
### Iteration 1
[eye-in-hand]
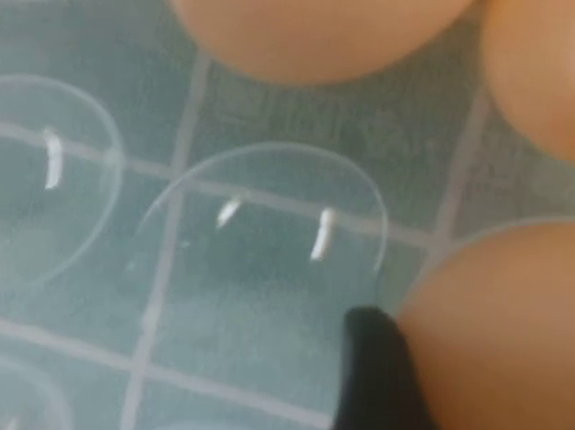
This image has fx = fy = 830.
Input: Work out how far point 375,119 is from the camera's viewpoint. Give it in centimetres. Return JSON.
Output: {"estimate_cm": 15}
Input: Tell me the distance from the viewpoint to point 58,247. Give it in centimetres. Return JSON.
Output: {"estimate_cm": 16}
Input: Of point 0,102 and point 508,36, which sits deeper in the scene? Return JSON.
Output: {"estimate": "point 0,102"}

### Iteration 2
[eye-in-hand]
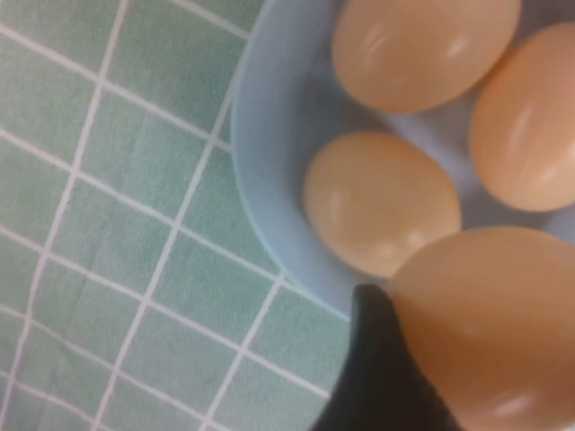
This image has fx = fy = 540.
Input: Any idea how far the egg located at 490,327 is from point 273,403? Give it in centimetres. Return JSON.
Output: {"estimate_cm": 16}
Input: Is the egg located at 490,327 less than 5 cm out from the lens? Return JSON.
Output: {"estimate": false}

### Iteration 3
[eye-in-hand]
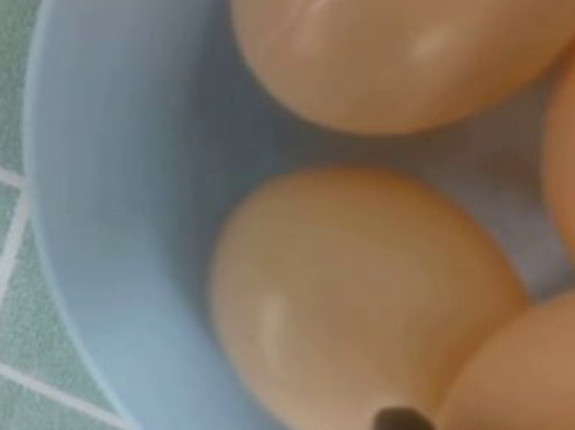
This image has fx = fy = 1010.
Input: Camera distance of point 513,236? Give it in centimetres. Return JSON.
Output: {"estimate_cm": 17}
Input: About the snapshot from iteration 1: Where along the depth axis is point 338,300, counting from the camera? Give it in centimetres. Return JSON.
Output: {"estimate_cm": 16}
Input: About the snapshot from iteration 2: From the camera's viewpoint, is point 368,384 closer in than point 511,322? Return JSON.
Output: {"estimate": true}
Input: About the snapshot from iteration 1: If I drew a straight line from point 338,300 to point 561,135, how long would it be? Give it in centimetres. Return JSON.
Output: {"estimate_cm": 5}
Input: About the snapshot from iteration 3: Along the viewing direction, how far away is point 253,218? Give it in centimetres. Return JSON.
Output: {"estimate_cm": 15}
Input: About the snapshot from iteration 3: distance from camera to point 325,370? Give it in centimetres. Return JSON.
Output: {"estimate_cm": 15}
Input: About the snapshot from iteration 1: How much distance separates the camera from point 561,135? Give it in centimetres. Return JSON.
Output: {"estimate_cm": 12}
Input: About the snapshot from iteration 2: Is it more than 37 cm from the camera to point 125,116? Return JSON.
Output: {"estimate": false}
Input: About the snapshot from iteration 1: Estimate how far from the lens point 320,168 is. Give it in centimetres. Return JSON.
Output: {"estimate_cm": 15}
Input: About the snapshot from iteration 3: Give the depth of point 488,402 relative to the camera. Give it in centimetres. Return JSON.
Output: {"estimate_cm": 12}
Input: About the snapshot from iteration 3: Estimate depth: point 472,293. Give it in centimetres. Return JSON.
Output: {"estimate_cm": 14}
